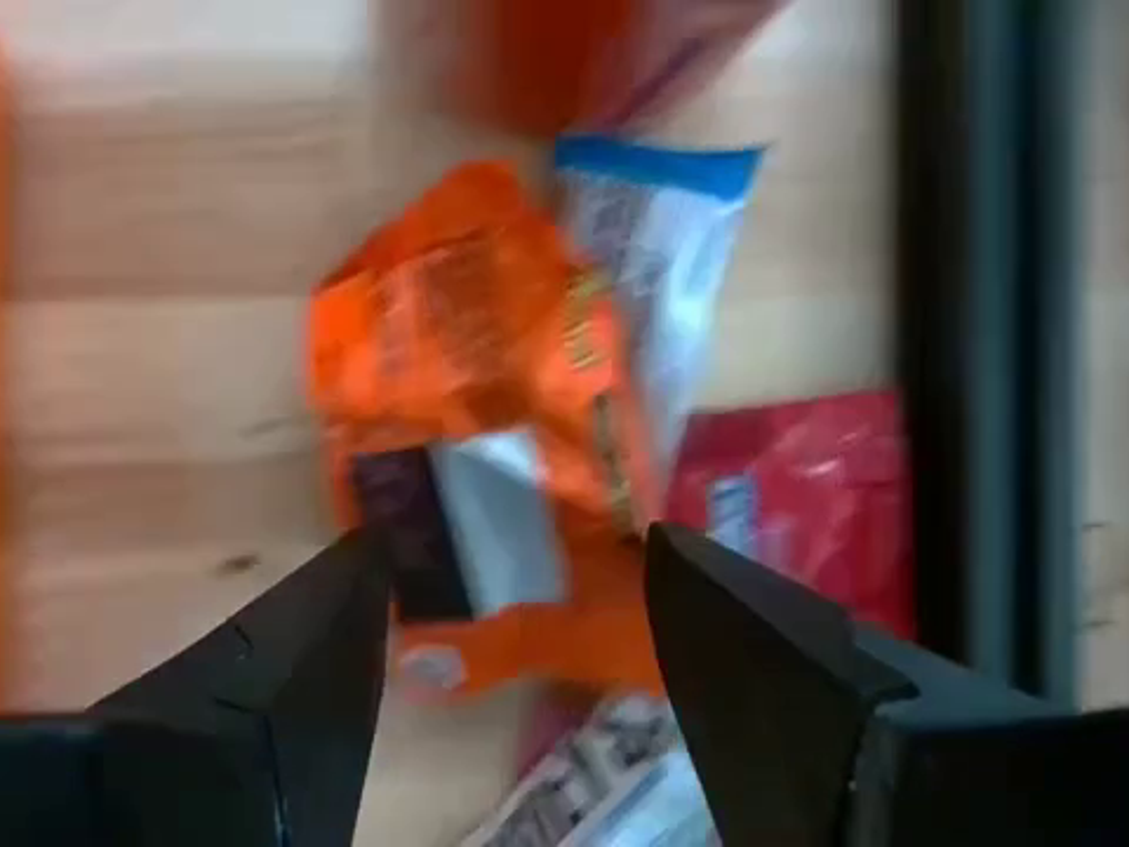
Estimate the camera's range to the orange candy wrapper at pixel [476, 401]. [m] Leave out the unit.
0.115
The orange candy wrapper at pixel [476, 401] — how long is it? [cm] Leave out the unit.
7.9
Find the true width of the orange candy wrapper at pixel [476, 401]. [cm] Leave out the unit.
4.8
